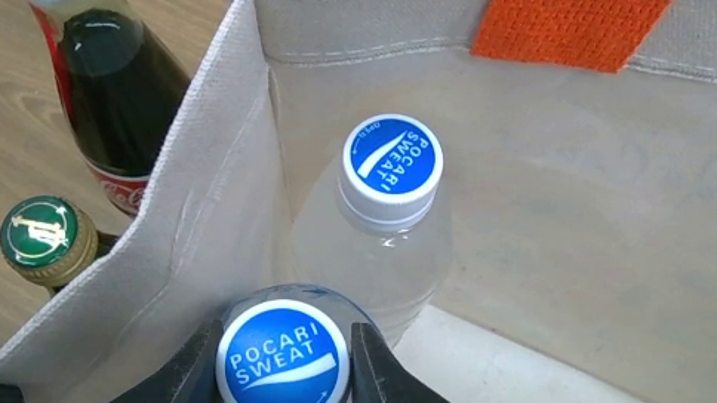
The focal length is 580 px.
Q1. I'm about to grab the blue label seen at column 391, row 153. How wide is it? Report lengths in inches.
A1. 1.0 in, roughly.

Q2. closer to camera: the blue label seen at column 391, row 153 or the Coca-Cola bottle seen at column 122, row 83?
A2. It looks like the blue label is nearer.

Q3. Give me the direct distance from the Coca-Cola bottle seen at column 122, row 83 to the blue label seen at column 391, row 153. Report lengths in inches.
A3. 3.9 in

